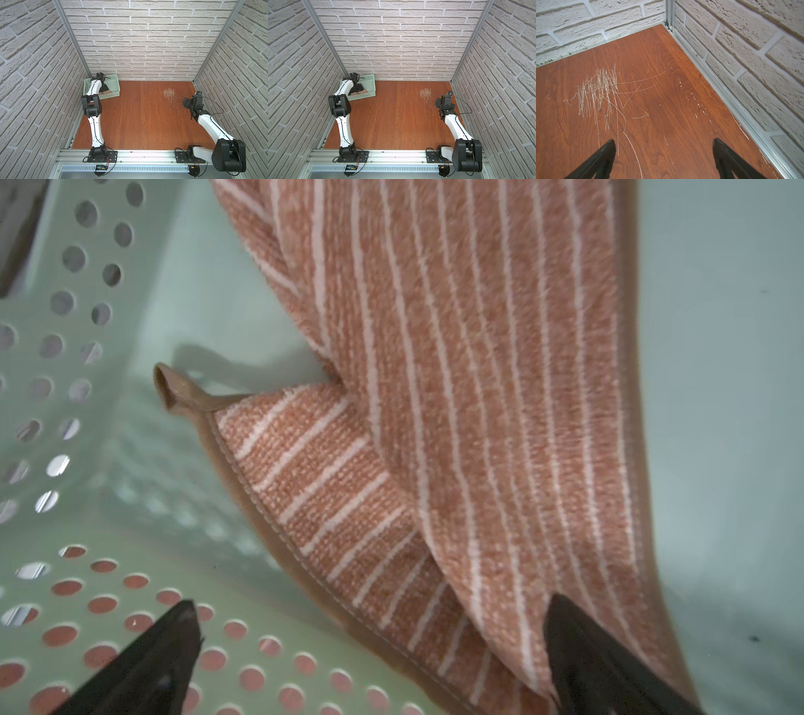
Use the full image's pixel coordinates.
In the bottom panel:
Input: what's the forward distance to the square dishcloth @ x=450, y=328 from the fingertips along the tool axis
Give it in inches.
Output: 3 inches.
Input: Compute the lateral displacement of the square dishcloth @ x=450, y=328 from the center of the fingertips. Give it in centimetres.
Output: 3 centimetres to the right.
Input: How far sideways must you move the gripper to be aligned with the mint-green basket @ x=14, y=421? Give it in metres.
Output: 0.13 metres to the left.
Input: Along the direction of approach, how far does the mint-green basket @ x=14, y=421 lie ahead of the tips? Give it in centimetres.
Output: 5 centimetres.
